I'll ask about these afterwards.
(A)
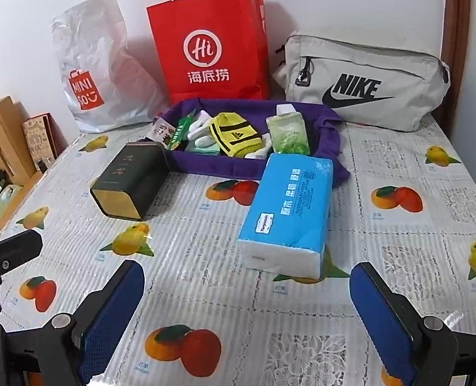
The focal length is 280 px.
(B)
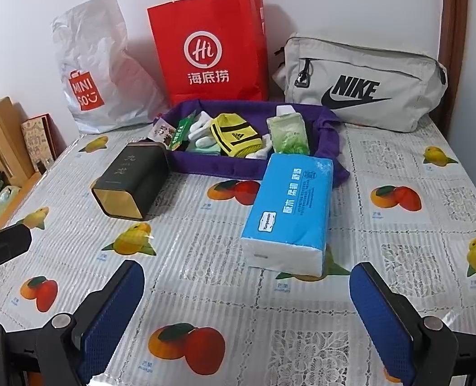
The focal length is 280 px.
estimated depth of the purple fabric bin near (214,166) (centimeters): 44.4
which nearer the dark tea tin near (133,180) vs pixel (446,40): dark tea tin near (133,180)
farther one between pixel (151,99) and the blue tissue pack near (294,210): pixel (151,99)
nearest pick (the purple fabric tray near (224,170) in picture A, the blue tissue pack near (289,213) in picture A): blue tissue pack
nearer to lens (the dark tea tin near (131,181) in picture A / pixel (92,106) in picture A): dark tea tin near (131,181) in picture A
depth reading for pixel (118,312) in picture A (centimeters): 8.8
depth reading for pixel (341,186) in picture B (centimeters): 40.2
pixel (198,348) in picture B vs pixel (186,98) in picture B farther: pixel (186,98) in picture B
